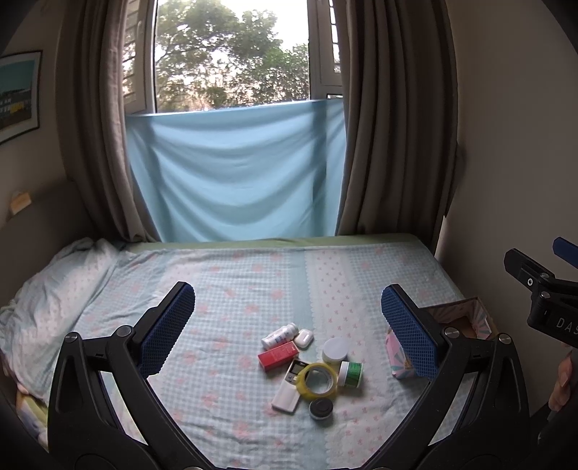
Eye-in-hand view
### Please tell me the depth of point (239, 362) as seen from the camera. Use centimeters.
51.8 cm

### Of point (130, 126) and point (428, 269), which has the smaller depth?
point (428, 269)

### Please report the distance between the lens and point (236, 78). Use centimeters.
93.6 cm

### Could you estimate how far point (119, 159) is from the camera? Use centimeters.
81.0 cm

### Give the depth of point (366, 373) relative to the camera. Use centimeters.
46.7 cm

### What is the distance between the camera and point (383, 41)? Use centimeters.
62.3 cm

